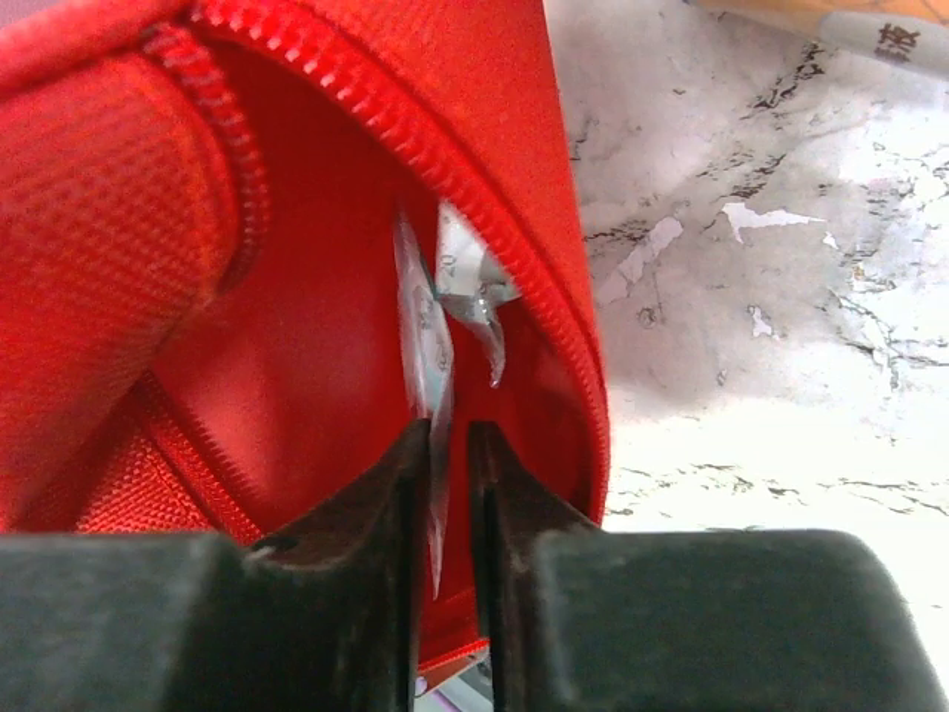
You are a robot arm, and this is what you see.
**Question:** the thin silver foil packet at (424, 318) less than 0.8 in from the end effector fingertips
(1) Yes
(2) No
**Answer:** (2) No

